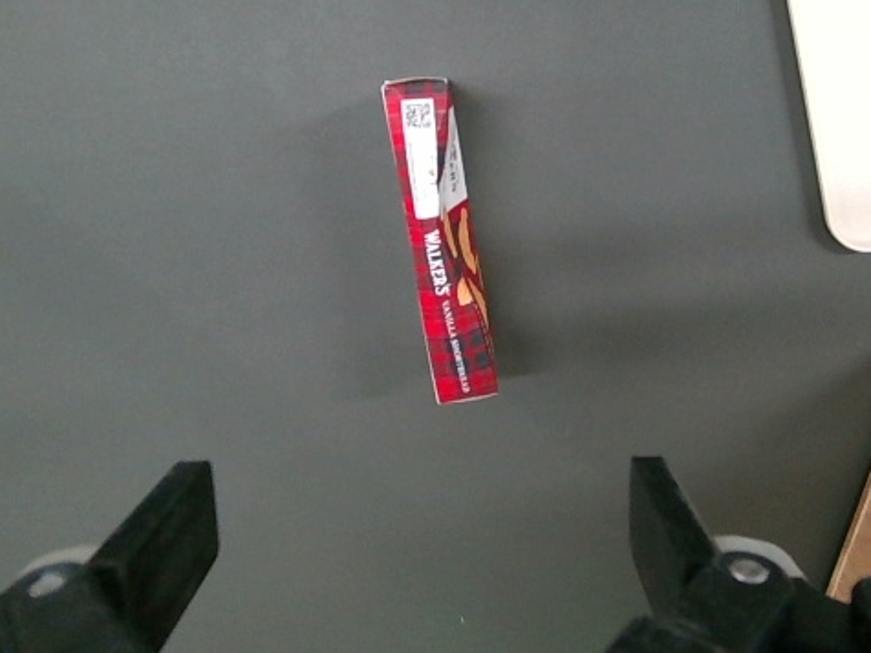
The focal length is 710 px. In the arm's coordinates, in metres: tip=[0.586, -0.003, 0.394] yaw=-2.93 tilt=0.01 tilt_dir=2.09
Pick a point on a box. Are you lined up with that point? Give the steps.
Box: at (440, 238)
Where the gripper would land: (446, 241)
Offset right in the image ≈ -0.005 m
Offset up in the image ≈ 0.002 m
Image right, in the arm's axes = (cos(yaw), sin(yaw)) = (cos(-2.93), sin(-2.93)) = (-0.978, -0.210)
Image up, in the arm's axes = (-sin(yaw), cos(yaw)) = (0.210, -0.978)
Move = offset right * image right + offset up * image up = -0.005 * (-0.978, -0.210) + 0.002 * (0.210, -0.978) = (0.005, -0.001) m
Target = tip + move = (0.586, -0.003) + (0.005, -0.001) = (0.591, -0.004) m
Distance to move = sqrt(0.005^2 + (-0.001)^2) = 0.005 m
Lined up (within 0.02 m)? 0.005 < 0.02, so yes
